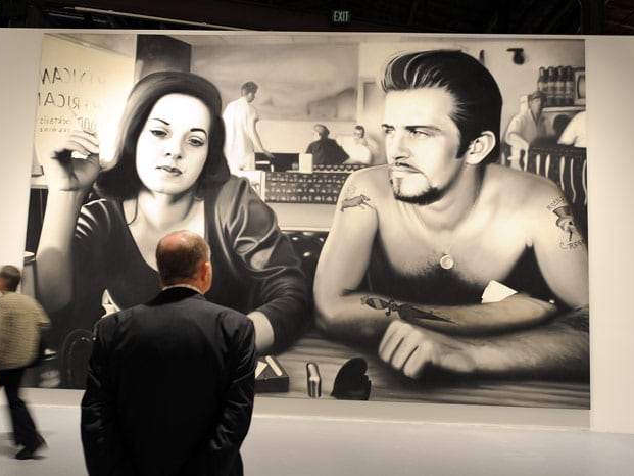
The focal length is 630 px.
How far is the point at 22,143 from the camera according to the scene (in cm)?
639

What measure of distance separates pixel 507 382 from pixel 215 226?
3.15m

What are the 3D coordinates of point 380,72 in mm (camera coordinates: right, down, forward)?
(638, -1672, 6304)

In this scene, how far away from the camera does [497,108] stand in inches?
243

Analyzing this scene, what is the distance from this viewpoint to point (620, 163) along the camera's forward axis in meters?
6.01

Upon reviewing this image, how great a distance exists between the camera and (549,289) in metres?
5.87

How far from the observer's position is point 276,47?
21.1 feet

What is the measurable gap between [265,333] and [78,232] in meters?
2.15

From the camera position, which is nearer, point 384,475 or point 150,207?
point 384,475

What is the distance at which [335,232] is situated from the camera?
6125 mm

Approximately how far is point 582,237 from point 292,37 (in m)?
3.48

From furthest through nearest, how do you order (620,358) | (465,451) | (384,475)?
(620,358) → (465,451) → (384,475)

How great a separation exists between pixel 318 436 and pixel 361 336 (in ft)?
3.78

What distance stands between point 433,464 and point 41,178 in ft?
15.3

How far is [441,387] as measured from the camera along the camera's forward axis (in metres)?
5.79

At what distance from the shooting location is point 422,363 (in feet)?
19.1

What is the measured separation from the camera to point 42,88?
21.2 feet

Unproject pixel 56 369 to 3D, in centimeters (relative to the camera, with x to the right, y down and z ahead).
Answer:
(-251, 126, 602)

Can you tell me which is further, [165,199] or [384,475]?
[165,199]

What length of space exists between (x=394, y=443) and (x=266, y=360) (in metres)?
1.58

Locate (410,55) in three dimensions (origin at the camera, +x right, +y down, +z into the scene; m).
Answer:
(0.95, -1.84, 6.32)

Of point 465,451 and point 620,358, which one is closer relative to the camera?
point 465,451

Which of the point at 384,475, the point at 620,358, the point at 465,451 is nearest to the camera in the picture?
the point at 384,475
